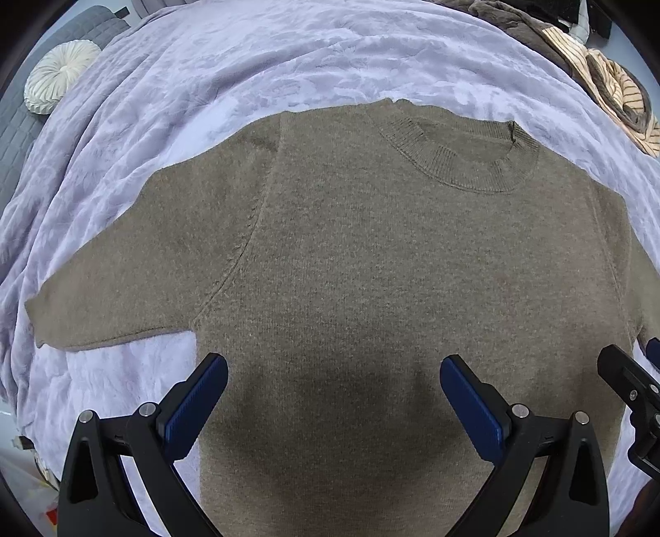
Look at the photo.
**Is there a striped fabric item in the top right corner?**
Yes

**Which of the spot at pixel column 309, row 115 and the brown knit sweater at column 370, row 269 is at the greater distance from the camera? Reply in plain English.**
The spot at pixel column 309, row 115 is more distant.

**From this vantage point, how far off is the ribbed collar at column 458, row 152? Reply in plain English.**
Approximately 18.0 cm.

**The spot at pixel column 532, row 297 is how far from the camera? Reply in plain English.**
About 14.6 cm.

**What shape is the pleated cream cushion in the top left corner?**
Round

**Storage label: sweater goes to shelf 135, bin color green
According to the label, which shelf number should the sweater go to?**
Shelf 135

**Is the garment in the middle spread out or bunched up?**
Spread out flat

